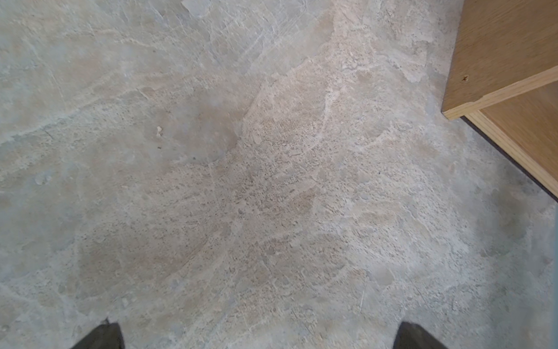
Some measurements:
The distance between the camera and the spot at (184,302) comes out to 0.146m.
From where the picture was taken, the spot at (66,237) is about 0.129m away.
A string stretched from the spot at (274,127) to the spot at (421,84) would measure 0.147m.
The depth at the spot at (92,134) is 0.139m.
